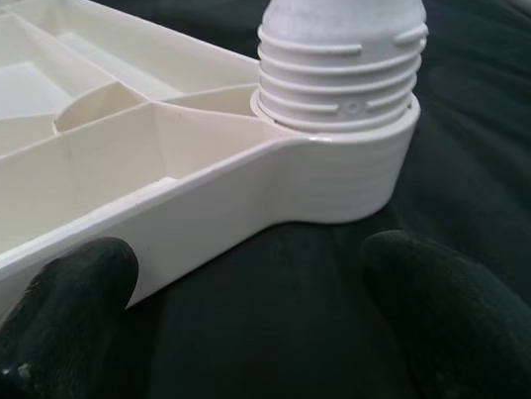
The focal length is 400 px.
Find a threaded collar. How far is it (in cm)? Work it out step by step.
Pixel: (338, 60)
Endpoints: (259, 56), (420, 56)
Size in pixels = 420 - 259 = 161 px
Real size: about 4.5 cm
Depth = focal length * real size / size in pixels = 400 * 4.5 / 161 = 11.2 cm
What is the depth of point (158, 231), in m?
0.107
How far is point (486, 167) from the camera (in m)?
0.153
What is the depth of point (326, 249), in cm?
13.3
